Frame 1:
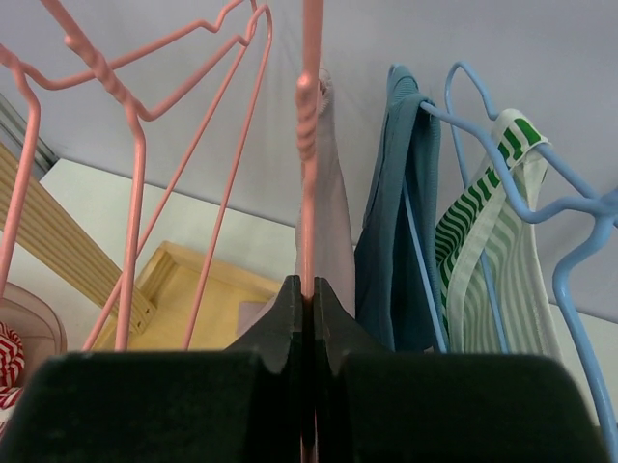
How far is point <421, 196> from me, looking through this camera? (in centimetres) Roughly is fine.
25cm
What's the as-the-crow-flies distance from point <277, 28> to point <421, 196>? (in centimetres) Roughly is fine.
23cm
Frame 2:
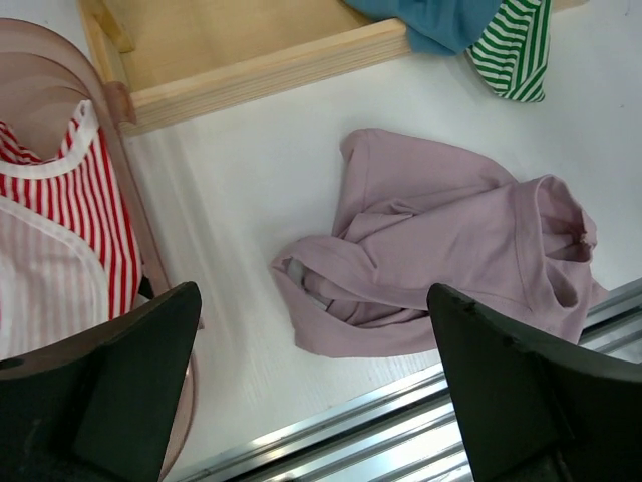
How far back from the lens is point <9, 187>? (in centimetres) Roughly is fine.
33cm
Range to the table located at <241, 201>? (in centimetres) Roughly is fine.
42cm
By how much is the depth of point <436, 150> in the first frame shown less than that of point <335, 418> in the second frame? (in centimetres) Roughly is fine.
17cm
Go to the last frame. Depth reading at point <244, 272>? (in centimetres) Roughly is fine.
41cm
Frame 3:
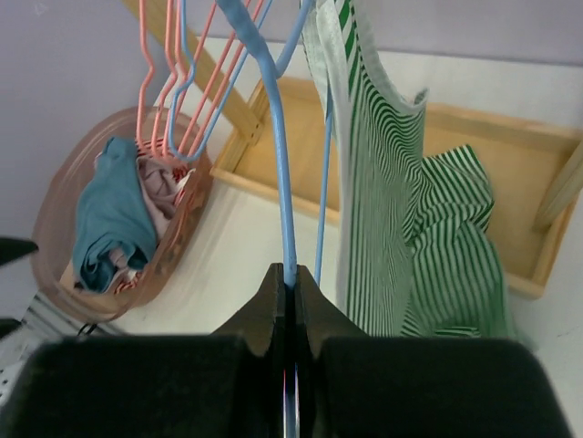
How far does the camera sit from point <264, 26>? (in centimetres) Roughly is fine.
79cm
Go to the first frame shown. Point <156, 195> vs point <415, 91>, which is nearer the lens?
point <415, 91>
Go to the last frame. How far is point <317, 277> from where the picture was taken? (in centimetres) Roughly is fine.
60cm
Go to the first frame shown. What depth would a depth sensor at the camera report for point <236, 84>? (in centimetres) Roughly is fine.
44cm
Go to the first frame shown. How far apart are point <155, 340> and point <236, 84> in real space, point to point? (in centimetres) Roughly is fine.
39cm
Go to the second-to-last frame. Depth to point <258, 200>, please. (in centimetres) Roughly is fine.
42cm
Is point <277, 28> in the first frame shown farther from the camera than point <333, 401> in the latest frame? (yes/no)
yes
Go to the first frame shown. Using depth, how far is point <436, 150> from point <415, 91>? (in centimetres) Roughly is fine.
5cm
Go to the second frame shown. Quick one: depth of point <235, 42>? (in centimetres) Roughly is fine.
44cm
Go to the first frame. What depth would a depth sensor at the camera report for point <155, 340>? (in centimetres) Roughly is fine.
57cm
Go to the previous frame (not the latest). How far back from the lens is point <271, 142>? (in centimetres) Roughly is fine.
43cm
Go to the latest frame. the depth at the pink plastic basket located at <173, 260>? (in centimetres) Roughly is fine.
69cm
